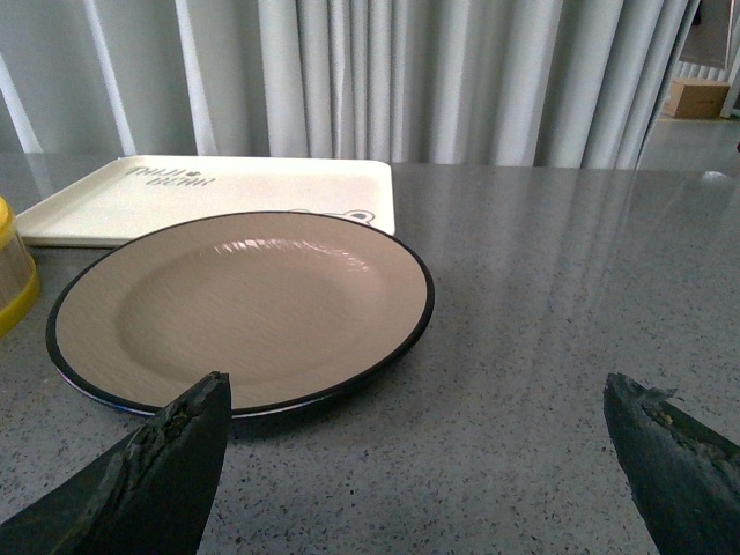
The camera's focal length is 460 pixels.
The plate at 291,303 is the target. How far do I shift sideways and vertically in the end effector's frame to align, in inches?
left 2.5 in, down 4.1 in

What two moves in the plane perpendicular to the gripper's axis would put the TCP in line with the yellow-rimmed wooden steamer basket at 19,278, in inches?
left 10.4 in, down 3.7 in

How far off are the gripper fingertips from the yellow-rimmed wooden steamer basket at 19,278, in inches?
13.9 in

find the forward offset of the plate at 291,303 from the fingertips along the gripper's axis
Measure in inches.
7.7 in

